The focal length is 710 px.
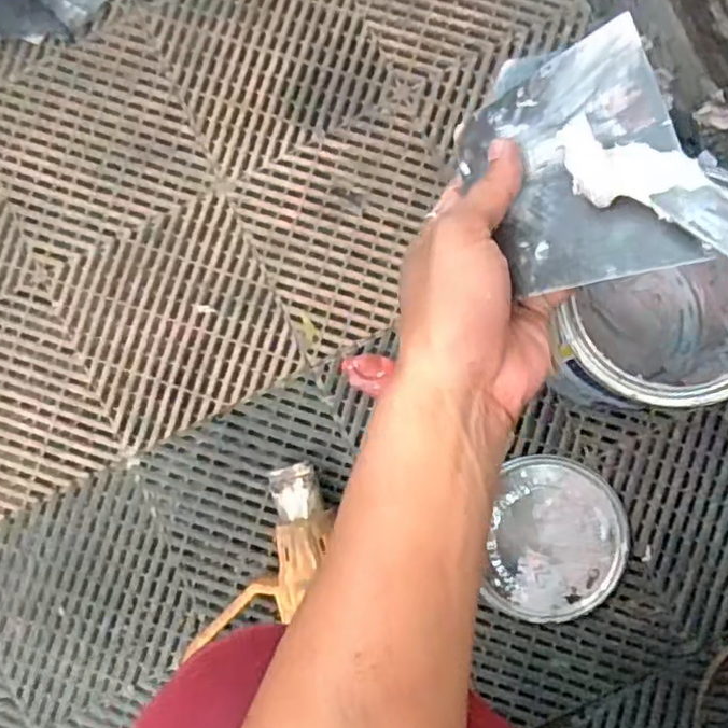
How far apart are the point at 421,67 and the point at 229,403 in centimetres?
38.2

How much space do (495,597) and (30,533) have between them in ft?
1.513

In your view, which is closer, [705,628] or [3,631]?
[705,628]

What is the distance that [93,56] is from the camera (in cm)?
74.2

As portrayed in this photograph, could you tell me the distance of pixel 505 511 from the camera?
0.671 meters

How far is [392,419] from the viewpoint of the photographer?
0.302 metres

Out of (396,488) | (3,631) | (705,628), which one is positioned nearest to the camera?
(396,488)

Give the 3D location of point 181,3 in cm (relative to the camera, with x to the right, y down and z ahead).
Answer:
(-18.3, -36.3, 73.6)

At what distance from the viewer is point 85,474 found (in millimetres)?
716

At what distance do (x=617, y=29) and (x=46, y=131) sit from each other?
597 mm

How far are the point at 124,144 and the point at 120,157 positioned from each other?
0.014m

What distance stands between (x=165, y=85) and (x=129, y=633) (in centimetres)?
54.6

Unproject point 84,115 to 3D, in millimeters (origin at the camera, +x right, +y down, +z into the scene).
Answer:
(-283, -252, 743)

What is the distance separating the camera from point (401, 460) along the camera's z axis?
0.295 m

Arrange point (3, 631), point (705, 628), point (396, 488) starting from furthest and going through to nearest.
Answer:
1. point (3, 631)
2. point (705, 628)
3. point (396, 488)

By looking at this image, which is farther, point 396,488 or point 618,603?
point 618,603

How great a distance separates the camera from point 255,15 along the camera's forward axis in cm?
72.9

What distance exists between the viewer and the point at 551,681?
26.05 inches

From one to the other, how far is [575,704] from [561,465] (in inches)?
8.92

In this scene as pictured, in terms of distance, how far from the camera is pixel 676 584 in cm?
65.5

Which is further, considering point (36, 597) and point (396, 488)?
point (36, 597)

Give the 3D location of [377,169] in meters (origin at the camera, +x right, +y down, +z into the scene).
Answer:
(0.014, -0.192, 0.706)

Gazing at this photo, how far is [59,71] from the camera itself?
744 mm
